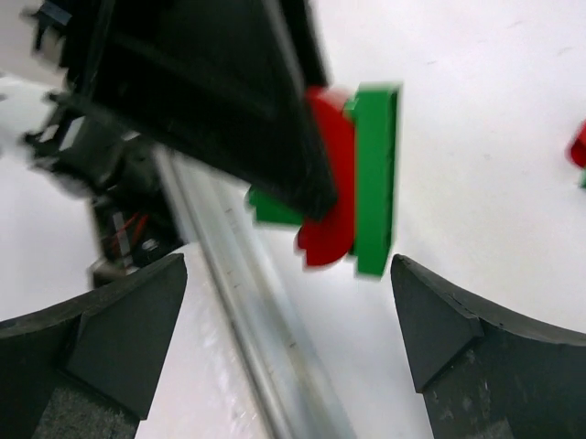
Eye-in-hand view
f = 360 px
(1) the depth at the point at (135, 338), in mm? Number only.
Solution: 105
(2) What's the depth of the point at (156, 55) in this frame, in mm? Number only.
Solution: 107
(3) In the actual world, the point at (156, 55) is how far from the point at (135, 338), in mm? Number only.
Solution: 85
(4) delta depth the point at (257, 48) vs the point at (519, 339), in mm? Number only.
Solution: 39
